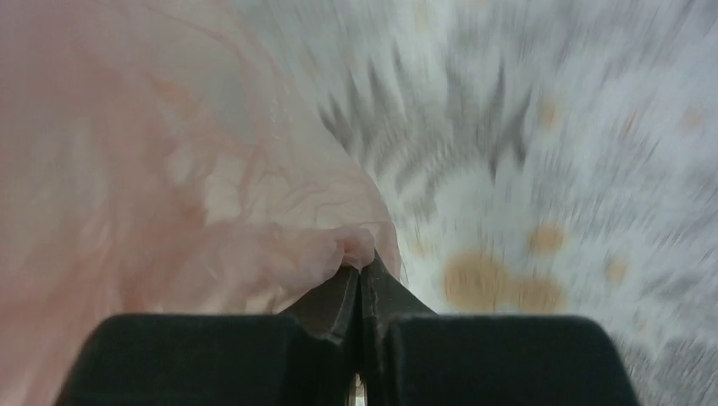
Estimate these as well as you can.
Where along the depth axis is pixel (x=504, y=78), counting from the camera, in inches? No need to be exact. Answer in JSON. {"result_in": 10}
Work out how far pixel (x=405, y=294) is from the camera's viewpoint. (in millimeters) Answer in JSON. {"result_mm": 91}
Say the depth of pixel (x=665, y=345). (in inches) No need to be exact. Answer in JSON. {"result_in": 9}
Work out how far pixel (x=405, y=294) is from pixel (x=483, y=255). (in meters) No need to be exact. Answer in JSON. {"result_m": 0.18}
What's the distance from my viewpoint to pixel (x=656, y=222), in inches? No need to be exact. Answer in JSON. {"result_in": 9}
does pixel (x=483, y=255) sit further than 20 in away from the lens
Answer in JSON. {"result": false}
